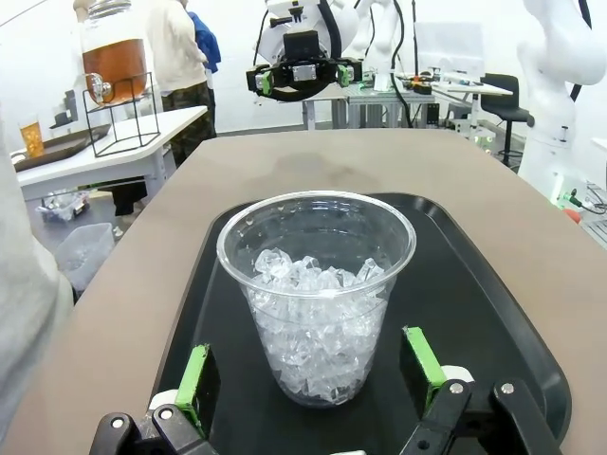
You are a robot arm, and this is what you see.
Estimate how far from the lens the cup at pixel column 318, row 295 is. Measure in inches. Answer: 5.2 in
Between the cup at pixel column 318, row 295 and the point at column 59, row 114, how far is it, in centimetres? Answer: 387.9 cm
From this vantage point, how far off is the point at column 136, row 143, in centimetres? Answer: 73.9 cm
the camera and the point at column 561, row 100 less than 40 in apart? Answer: yep
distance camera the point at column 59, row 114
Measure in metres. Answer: 2.652 m
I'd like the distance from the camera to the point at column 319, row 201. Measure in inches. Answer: 7.6 in
